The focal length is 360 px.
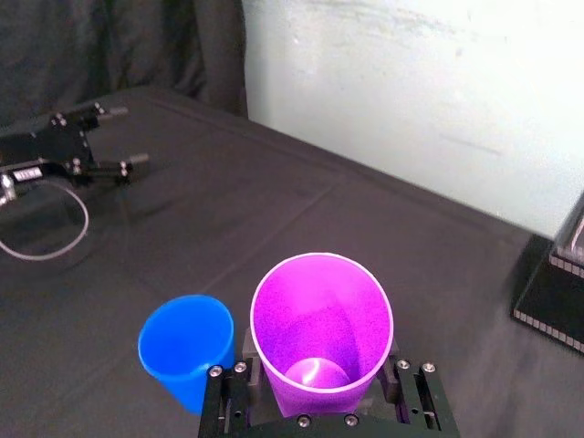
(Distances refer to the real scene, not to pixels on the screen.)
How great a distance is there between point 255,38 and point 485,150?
63.5 centimetres

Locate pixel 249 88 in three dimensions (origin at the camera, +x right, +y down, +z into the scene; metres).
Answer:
(-0.135, -0.402, 1.053)

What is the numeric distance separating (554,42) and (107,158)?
715mm

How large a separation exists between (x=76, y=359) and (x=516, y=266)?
45.2cm

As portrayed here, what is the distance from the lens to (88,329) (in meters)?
0.342

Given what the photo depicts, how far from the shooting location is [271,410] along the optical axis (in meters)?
0.283

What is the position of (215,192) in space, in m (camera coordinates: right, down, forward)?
(-0.112, -0.045, 0.507)

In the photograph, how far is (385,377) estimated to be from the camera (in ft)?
0.507

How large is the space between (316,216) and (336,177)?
0.095 m

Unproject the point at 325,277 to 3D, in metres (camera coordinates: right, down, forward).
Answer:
(0.015, 0.026, 0.175)

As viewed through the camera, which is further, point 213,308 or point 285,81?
point 285,81

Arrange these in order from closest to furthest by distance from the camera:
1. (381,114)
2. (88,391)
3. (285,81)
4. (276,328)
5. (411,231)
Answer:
(276,328) < (88,391) < (411,231) < (381,114) < (285,81)

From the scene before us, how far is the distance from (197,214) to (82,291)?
0.522 ft

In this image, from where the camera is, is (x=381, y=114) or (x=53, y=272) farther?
(x=381, y=114)

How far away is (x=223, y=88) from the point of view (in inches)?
34.20

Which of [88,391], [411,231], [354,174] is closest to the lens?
[88,391]

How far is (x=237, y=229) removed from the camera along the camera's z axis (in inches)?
17.65

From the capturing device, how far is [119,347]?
32.7 cm

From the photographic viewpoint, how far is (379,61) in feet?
2.416

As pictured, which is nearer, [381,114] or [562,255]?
[562,255]

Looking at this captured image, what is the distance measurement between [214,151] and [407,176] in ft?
1.502

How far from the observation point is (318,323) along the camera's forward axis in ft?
0.621

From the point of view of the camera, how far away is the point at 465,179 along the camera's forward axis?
737 millimetres
